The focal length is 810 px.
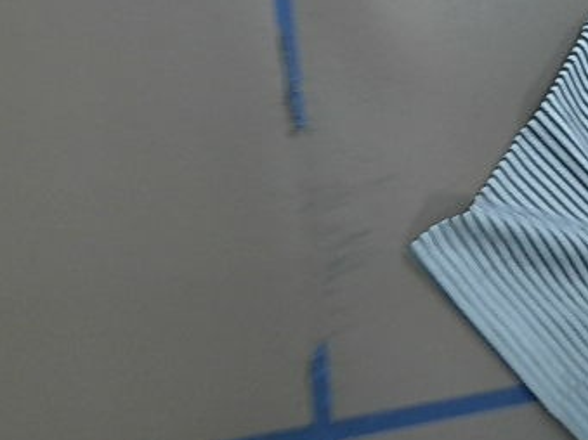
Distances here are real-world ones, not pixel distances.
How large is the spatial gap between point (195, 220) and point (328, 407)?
111 mm

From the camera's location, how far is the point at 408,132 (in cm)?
42.9

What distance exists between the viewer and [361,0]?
0.432 m

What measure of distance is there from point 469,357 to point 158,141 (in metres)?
0.192

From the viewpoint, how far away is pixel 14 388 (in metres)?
0.360

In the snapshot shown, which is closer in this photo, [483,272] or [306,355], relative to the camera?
[306,355]

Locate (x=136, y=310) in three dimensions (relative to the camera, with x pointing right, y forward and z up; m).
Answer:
(-0.071, 0.377, -0.041)

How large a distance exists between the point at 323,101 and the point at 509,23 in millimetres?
128

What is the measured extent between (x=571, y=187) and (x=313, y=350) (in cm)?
17.7

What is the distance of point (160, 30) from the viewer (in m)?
0.400

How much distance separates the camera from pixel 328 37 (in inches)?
16.69

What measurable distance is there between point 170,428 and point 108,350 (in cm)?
4.5

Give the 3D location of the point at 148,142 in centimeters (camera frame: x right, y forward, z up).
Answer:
(-6.9, 39.0, 3.7)

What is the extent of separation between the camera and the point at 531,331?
426mm

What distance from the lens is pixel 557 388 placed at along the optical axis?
16.73 inches

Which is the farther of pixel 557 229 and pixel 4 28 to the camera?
pixel 557 229

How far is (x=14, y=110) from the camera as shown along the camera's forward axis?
0.376 m

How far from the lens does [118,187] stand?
383 mm

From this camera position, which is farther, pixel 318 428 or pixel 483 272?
pixel 483 272

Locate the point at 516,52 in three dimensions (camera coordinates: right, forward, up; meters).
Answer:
(0.128, 0.456, 0.097)

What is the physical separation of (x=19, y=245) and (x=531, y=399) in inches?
10.46
